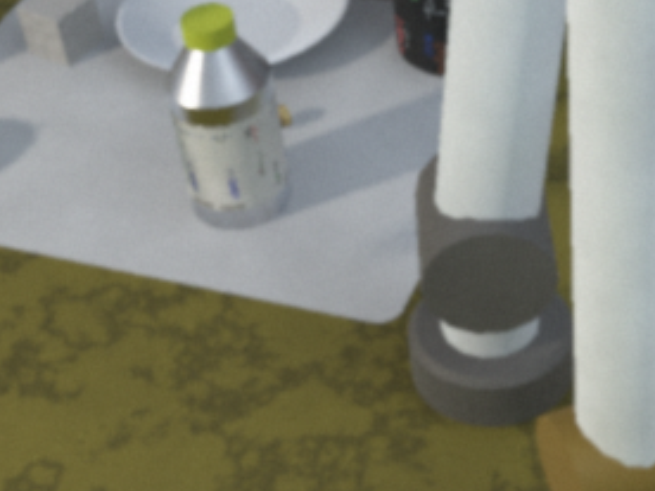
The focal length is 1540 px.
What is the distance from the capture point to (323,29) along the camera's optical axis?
3.348ft

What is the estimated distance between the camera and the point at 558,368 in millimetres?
761

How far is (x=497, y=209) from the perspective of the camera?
69.8 centimetres

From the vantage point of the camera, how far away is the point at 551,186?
90.6 cm

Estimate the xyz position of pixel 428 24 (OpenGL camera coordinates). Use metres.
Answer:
(0.064, 0.139, -0.967)

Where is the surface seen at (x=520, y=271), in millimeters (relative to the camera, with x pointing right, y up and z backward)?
(89, -12, -709)

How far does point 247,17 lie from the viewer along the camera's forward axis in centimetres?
107.1

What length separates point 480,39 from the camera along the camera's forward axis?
0.641m

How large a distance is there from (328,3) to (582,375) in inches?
20.57

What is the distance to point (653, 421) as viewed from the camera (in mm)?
587

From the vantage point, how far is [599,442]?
23.63 inches

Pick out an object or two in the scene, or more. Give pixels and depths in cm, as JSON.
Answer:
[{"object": "bottle", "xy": [226, 124], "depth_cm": 85.7}, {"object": "block", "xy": [60, 24], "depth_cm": 103.7}]
